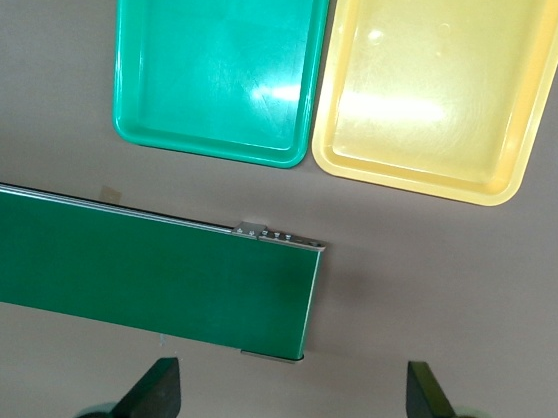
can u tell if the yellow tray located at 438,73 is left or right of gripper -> right
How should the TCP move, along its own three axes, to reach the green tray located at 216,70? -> Left by 12.2 cm; up by 22.4 cm; forward by 36.0 cm.
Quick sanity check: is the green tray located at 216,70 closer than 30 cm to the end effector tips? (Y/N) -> N.
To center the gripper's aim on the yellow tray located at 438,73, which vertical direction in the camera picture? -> up
